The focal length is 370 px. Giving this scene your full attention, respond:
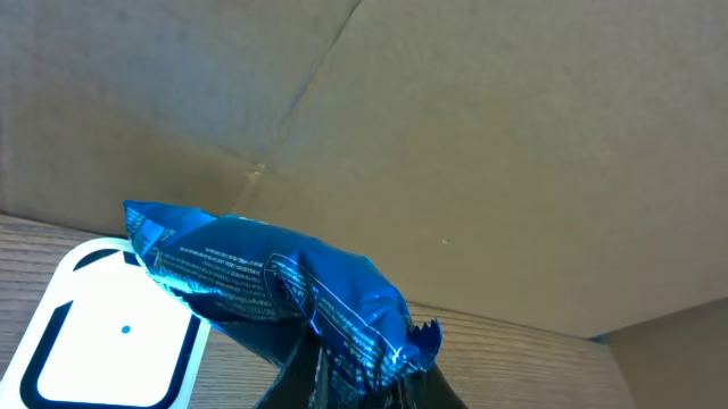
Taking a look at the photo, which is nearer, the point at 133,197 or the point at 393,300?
the point at 393,300

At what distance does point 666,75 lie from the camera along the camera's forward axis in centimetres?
23.0

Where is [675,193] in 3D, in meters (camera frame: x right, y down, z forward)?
(0.278, -0.008, 0.323)

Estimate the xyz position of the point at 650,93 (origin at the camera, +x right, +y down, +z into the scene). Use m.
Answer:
(0.190, -0.072, 0.239)

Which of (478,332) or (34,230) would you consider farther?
(478,332)

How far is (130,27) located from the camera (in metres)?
0.181

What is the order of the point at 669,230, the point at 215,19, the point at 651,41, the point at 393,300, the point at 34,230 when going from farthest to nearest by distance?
1. the point at 669,230
2. the point at 34,230
3. the point at 651,41
4. the point at 215,19
5. the point at 393,300

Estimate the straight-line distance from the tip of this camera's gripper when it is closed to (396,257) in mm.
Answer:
278

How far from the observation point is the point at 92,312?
7.83 inches

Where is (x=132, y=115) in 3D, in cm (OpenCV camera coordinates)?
(-13.7, -5.3, 22.0)

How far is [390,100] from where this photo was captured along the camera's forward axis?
22.7 cm

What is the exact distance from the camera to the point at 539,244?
0.371m

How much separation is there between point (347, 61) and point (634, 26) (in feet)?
0.531

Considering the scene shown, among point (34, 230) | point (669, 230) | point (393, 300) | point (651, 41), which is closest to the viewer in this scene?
point (393, 300)

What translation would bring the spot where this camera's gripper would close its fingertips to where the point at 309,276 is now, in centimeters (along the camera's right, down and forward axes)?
(-1.2, -1.7, -0.8)

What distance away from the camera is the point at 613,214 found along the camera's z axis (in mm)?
339

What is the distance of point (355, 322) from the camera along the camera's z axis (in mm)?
77

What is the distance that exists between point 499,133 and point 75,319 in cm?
27.8

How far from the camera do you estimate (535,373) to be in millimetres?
495

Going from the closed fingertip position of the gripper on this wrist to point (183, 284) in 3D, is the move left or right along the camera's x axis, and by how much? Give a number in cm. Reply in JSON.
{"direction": "left", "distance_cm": 5.5}

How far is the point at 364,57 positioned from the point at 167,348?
0.658ft

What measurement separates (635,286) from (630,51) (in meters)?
0.376

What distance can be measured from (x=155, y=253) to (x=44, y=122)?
0.168m

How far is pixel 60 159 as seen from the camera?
24.1cm

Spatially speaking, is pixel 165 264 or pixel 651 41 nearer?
pixel 165 264

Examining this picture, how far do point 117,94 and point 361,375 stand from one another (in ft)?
0.724

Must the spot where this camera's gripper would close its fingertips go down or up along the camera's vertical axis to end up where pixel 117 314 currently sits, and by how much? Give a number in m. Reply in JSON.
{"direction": "down", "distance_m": 0.027}
